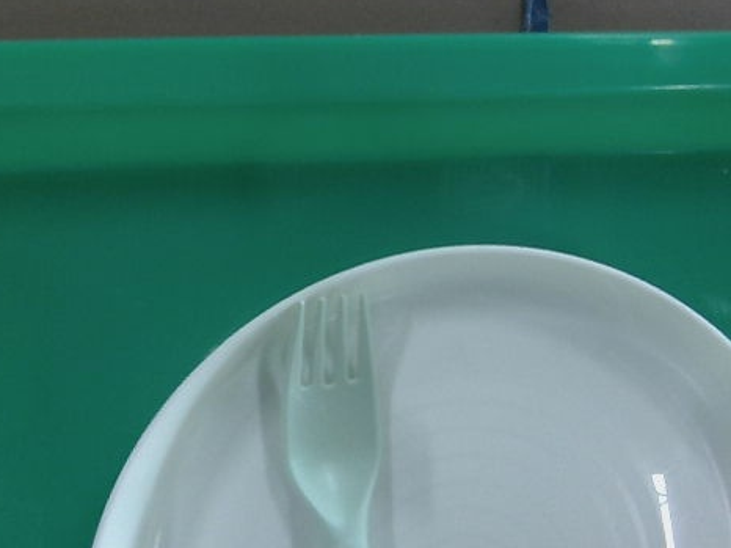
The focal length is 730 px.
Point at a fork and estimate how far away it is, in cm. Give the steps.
Pixel: (328, 404)
Edges: (289, 470), (378, 464)
Apparent span = √((378 - 289)² + (470 - 464)²) = 89 px
True span ≈ 2.2 cm
Distance = focal length × true span / apparent span = 730 × 2.2 / 89 = 18.0 cm
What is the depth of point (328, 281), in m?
0.16
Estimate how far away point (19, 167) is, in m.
0.18
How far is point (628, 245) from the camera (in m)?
0.20
